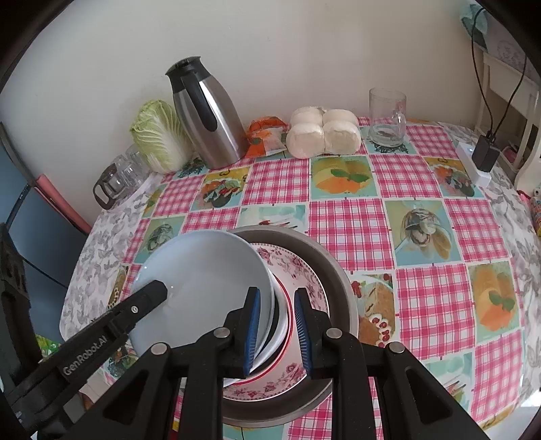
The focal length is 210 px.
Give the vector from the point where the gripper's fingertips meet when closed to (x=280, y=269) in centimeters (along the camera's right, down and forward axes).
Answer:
(0.7, 0.0, 11.6)

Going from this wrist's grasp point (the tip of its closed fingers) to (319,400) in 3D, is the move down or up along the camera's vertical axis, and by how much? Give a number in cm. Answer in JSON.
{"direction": "down", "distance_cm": 10.7}

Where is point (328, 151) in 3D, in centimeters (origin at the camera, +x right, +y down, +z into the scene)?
(10.8, -17.2, 37.8)

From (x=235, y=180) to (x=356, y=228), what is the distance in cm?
26.5

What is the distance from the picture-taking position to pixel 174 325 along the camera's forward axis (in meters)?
0.14

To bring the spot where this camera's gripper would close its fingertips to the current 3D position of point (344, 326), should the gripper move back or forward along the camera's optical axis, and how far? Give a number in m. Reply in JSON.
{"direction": "forward", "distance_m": 0.046}

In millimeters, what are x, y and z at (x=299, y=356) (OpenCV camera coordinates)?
(25, 120, 186)

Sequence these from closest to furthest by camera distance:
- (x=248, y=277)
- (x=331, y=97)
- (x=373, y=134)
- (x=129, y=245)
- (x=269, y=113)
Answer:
(x=248, y=277) < (x=373, y=134) < (x=129, y=245) < (x=331, y=97) < (x=269, y=113)

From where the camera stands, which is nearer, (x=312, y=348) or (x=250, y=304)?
(x=312, y=348)

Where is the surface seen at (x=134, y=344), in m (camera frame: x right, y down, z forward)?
(-0.099, 0.076, 0.109)

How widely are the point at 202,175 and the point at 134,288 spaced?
1.282ft

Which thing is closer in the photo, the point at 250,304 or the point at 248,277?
the point at 250,304

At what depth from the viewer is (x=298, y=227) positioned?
31.6 centimetres

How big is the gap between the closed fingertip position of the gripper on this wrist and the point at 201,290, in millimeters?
60

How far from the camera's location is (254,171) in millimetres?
419

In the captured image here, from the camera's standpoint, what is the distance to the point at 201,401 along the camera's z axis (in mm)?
42

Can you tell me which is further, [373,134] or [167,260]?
[373,134]

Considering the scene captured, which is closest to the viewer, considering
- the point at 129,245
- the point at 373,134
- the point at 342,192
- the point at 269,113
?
the point at 342,192

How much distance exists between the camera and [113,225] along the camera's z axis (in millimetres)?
494

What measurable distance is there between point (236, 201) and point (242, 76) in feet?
1.18

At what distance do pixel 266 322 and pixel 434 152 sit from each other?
479 millimetres

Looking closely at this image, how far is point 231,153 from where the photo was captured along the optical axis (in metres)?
0.44

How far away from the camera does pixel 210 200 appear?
0.41 meters

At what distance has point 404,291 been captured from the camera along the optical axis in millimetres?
223

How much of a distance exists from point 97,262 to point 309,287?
0.57 m

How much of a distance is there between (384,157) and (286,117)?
309 millimetres

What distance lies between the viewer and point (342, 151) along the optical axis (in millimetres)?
369
